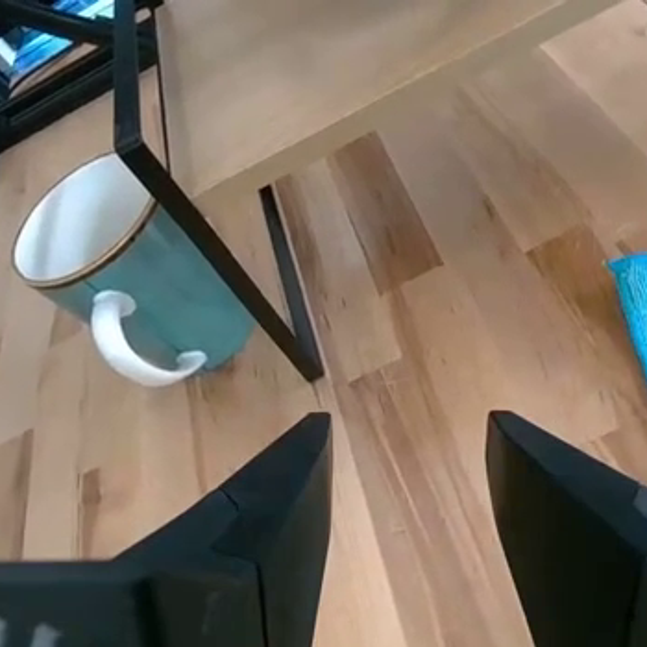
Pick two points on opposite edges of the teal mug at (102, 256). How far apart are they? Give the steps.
Physical size: about 13.5 cm
Edge pixels: (48, 193), (200, 369)
Size in pixels = sqrt((200 - 48)^2 + (369 - 193)^2) = 233 px
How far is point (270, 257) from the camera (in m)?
0.427
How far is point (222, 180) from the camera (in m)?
0.239
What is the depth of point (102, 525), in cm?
35.6
